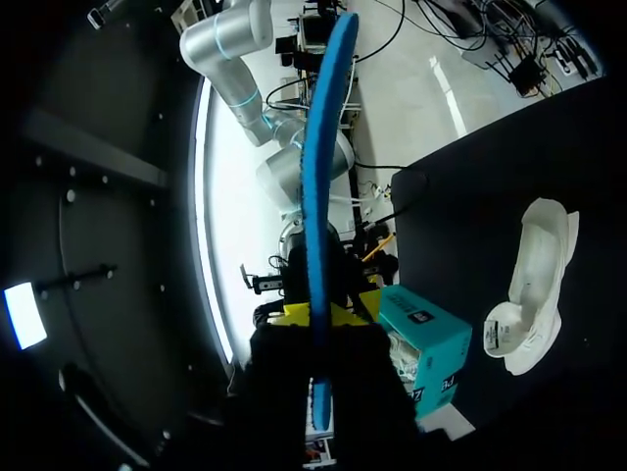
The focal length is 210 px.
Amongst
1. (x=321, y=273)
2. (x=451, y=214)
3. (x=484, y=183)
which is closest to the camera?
(x=321, y=273)

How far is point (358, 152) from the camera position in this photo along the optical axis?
3.094m

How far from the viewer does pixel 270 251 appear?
307.8 centimetres

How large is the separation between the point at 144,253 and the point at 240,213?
1.675m

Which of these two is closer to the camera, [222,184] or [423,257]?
[423,257]

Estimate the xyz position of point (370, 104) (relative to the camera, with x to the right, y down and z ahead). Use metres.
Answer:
(0.691, -1.653, 2.276)

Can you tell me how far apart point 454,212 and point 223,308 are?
3.462m

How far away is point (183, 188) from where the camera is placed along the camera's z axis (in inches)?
104.15

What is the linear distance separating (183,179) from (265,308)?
2286mm

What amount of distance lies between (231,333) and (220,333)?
303 mm

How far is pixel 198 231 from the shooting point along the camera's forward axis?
104.76 inches

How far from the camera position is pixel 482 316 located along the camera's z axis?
30.7 cm

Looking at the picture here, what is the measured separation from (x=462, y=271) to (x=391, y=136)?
201.7 cm

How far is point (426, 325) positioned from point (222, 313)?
3364 mm

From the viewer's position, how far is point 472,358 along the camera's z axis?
31.1 centimetres

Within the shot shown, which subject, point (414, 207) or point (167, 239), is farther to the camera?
point (167, 239)

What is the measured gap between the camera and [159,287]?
2.374 meters

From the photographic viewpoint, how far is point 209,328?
265.9cm

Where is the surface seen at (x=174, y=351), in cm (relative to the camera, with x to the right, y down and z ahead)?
(-226.7, 190.9, 226.0)

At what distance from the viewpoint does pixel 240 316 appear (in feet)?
9.911

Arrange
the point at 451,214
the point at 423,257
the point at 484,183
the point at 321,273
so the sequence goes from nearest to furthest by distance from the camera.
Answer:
the point at 321,273
the point at 484,183
the point at 451,214
the point at 423,257

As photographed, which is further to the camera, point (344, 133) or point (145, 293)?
point (344, 133)

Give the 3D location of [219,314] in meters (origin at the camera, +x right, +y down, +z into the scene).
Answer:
(-1.561, 1.326, 2.837)
